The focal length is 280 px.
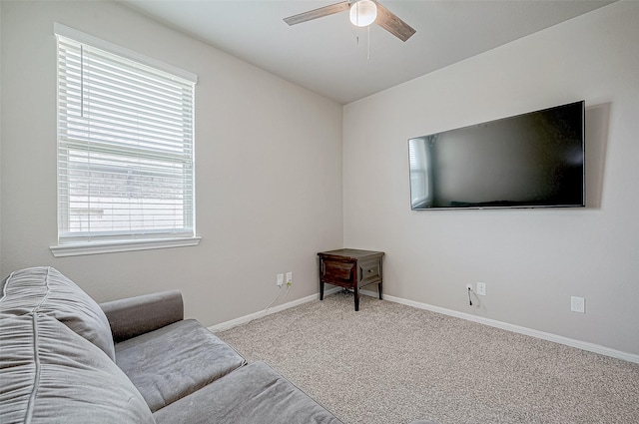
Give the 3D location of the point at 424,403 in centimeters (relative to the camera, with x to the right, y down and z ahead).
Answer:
(61, 110, 161)

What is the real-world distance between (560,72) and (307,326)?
10.2 ft

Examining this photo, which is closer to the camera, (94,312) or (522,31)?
(94,312)

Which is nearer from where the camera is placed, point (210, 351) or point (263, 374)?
point (263, 374)

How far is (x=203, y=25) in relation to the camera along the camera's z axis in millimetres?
2279

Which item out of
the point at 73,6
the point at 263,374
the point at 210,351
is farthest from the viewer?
the point at 73,6

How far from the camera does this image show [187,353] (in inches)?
56.2

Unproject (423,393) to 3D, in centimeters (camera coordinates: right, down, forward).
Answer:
(64, 111, 170)

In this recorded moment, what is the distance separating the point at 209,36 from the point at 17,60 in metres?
1.29

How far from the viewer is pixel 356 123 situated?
148 inches

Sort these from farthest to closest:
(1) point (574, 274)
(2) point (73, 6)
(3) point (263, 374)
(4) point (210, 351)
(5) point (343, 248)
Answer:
(5) point (343, 248)
(1) point (574, 274)
(2) point (73, 6)
(4) point (210, 351)
(3) point (263, 374)

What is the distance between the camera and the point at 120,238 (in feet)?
6.86

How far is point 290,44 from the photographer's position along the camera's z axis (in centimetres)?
253

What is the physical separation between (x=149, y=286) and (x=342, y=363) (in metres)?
1.60

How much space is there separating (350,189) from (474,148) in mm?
1605

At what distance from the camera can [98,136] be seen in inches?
78.2

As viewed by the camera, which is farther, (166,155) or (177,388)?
(166,155)

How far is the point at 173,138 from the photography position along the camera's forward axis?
236 centimetres

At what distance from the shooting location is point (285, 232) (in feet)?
10.4

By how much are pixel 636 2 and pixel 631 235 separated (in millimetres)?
1668

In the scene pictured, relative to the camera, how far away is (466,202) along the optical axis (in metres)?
2.74

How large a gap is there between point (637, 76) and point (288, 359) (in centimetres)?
328

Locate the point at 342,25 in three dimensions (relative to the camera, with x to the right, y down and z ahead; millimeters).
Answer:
(191, -1523, 2273)
